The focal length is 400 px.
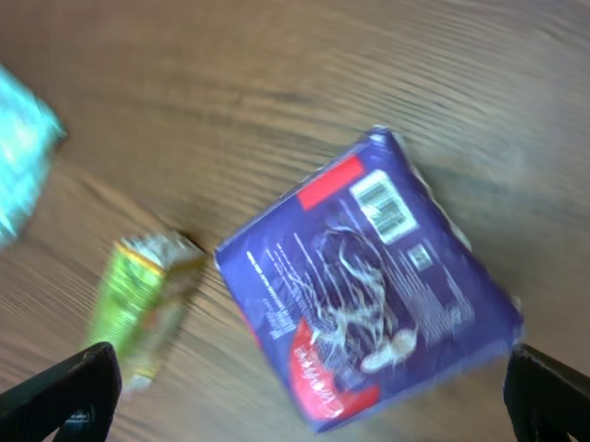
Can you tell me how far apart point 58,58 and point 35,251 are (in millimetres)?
167

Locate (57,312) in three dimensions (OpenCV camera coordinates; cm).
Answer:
(-20.8, 8.0, 35.6)

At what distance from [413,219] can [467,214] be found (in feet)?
0.224

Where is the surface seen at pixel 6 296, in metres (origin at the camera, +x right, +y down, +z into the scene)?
(-0.266, 0.070, 0.376)

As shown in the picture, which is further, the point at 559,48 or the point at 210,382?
the point at 210,382

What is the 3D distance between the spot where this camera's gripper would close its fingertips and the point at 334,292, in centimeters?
10.5

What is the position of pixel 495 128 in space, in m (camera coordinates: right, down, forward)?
(0.117, -0.054, 0.225)

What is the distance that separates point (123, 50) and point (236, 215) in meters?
0.157

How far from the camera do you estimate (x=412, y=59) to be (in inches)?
9.37

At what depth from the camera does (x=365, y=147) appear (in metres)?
0.195

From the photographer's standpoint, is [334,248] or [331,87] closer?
[334,248]

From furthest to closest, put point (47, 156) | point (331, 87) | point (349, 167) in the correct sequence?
point (47, 156) > point (331, 87) > point (349, 167)

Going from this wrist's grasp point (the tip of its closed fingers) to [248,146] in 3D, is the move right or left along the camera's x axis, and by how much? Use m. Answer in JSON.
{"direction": "left", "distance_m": 0.035}

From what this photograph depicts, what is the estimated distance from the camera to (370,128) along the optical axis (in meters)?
0.250

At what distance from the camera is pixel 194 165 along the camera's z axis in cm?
29.6

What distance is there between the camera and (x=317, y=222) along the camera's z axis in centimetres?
20.2

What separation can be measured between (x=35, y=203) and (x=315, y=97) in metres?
0.266

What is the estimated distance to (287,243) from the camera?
0.682ft

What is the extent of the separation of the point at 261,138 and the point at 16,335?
0.302 m

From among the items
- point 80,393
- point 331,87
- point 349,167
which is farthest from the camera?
point 331,87

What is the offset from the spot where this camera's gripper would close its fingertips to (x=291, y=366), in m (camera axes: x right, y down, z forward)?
(-0.005, 0.042, 0.115)

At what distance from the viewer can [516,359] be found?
0.286ft

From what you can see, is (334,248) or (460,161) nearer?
(334,248)

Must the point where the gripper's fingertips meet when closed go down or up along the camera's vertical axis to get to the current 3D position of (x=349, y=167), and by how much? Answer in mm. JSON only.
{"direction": "up", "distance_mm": 61}

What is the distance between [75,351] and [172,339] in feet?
0.351

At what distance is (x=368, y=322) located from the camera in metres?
0.194

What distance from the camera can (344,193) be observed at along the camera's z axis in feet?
0.645
